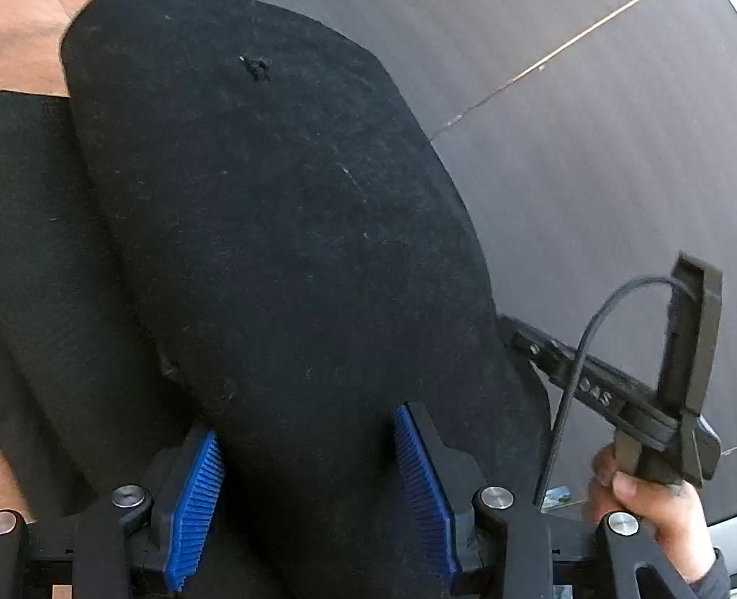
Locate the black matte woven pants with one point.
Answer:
[263, 243]

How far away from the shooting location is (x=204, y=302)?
0.10 meters

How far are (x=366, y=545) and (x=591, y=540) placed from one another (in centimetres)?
6.1

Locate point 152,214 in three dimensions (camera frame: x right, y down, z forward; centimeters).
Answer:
(-5.5, -2.2, 10.3)

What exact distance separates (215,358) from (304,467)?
0.04m

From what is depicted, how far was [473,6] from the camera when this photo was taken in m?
0.80

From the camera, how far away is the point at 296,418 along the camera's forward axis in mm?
108

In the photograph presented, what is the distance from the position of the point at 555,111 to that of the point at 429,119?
0.29m

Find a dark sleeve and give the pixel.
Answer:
(716, 591)

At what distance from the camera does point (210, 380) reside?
101mm

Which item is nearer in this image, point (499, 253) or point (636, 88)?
point (636, 88)

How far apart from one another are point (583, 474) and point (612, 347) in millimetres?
401

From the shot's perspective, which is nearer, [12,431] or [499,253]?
[12,431]

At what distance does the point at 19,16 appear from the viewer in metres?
0.17

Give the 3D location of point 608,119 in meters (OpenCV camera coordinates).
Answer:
(0.511, -0.364, 0.778)

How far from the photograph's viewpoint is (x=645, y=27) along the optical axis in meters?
0.66

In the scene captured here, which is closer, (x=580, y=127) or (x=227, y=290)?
(x=227, y=290)

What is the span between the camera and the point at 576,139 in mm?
827

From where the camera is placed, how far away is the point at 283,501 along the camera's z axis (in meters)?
0.10
